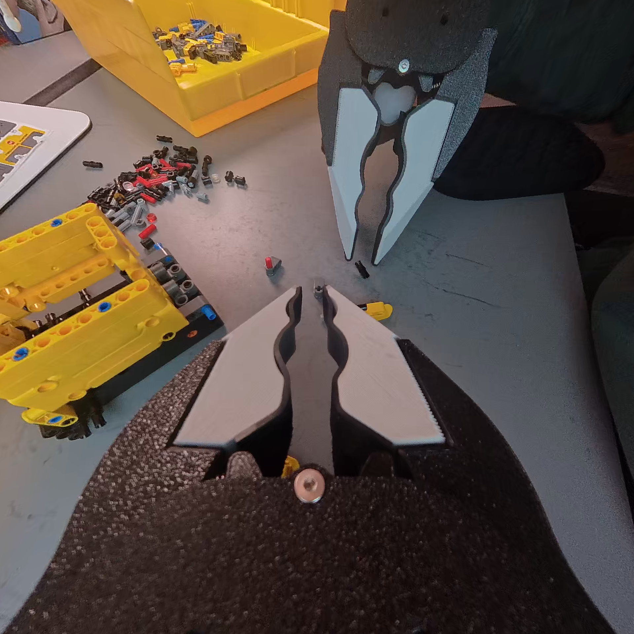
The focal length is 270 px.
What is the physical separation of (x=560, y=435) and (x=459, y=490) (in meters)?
0.159

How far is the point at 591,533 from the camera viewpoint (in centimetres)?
13.8

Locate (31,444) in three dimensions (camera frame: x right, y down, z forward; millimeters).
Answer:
(-163, 73, 152)

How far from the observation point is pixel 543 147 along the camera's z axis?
0.258 m

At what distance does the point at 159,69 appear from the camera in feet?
0.785

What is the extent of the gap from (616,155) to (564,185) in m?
1.774

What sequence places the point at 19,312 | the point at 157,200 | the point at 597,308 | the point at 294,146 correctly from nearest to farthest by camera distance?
the point at 19,312 < the point at 597,308 < the point at 157,200 < the point at 294,146

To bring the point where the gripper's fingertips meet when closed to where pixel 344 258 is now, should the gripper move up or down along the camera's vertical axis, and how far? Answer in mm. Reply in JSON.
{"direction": "up", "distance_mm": 34}

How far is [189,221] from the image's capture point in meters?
0.235

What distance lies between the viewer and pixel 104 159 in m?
0.272

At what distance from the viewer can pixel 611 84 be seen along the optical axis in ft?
0.652

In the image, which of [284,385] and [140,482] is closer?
[140,482]

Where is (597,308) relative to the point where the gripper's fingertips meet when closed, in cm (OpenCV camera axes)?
(18.9, 0.9, 2.6)

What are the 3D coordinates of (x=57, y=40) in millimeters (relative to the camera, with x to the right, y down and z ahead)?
(-389, -414, 399)

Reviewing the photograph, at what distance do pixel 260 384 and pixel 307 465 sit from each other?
3.78 inches

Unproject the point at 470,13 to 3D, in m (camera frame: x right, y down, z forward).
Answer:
(0.078, -0.154, 0.135)

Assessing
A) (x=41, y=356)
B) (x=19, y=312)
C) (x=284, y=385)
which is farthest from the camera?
(x=19, y=312)

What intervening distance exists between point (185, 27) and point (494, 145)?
1.579ft

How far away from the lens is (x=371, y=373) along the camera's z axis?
83 millimetres

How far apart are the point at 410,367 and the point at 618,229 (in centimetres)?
42.8

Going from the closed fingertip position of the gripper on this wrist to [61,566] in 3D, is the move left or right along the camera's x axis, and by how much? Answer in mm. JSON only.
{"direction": "left", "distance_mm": 43}

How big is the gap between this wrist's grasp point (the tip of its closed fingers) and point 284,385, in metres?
0.082

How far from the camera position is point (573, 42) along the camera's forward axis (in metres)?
0.184

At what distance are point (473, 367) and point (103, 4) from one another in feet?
1.397

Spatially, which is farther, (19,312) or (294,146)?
(294,146)

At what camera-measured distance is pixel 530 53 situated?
7.48 inches

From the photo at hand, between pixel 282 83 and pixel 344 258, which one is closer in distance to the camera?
pixel 344 258
